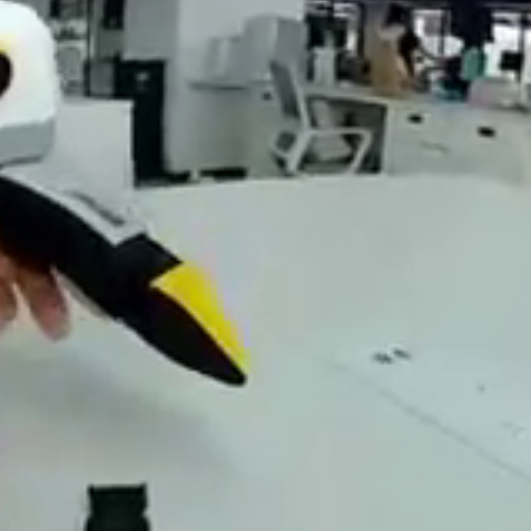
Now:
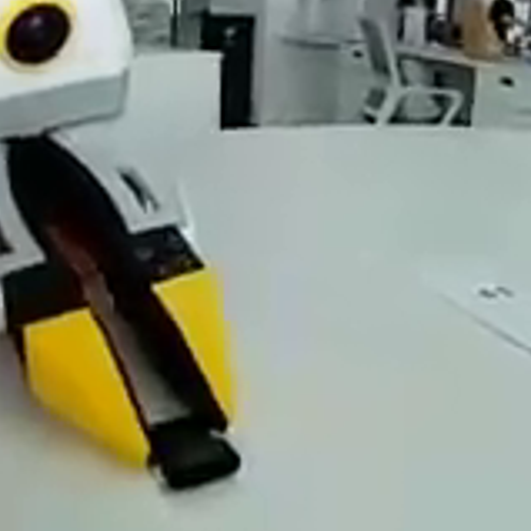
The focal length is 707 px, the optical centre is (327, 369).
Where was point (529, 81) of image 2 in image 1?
[438, 117]
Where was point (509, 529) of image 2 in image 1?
out of view
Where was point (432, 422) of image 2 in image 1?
[333, 490]
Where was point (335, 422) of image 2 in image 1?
[244, 495]
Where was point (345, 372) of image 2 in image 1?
[252, 445]
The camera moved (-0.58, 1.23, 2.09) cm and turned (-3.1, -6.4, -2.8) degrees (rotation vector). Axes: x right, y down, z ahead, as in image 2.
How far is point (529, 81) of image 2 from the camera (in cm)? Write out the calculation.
In image 1: (438, 117)
Lens distortion: too large to triangulate
Depth ≈ 256.9 cm
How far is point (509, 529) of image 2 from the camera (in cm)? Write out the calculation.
In image 1: out of view, so can't triangulate
Depth ≈ 17.3 cm
